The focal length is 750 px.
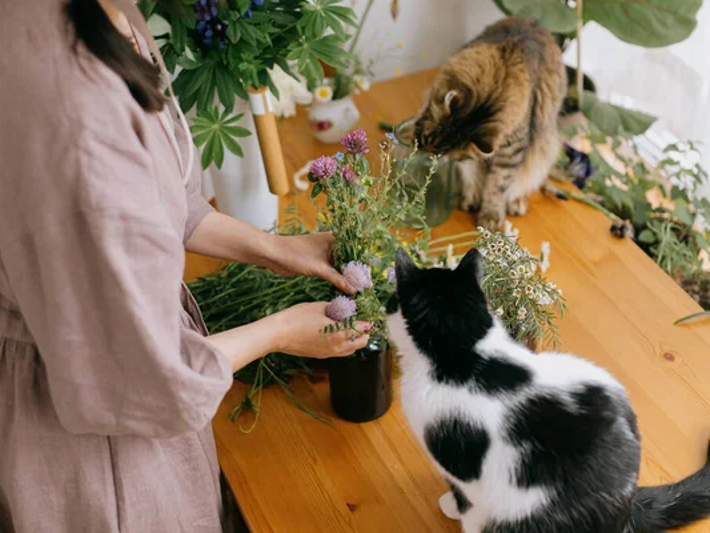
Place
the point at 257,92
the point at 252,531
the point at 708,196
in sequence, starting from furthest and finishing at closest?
1. the point at 708,196
2. the point at 257,92
3. the point at 252,531

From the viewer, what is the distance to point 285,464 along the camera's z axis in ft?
3.66

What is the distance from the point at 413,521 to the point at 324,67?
1082 millimetres

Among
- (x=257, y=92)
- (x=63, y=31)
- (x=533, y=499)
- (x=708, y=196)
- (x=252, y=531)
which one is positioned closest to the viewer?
(x=63, y=31)

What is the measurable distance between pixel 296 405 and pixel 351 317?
0.30 meters

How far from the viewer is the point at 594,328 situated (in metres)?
1.26

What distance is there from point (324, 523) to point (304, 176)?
30.2 inches

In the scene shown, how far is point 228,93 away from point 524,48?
2.07 feet

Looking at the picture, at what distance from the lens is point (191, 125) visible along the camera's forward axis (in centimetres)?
125

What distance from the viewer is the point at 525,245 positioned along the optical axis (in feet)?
4.73

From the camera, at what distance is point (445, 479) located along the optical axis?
0.96 meters

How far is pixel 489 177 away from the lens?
146 centimetres

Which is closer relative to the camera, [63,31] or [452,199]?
[63,31]

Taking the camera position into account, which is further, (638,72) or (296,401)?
(638,72)

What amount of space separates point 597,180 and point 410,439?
0.75 m

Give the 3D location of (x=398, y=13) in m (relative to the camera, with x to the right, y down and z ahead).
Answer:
(0.10, -0.60, 1.79)

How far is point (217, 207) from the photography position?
1.49 metres

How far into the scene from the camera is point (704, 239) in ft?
4.81

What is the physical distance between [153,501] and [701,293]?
3.56 feet

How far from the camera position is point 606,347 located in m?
1.23

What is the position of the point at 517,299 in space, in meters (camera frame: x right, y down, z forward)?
(0.22, 0.04, 1.00)

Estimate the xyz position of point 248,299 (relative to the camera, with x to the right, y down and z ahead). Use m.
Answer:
(-0.17, 0.05, 1.22)

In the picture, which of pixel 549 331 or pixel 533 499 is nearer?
pixel 533 499
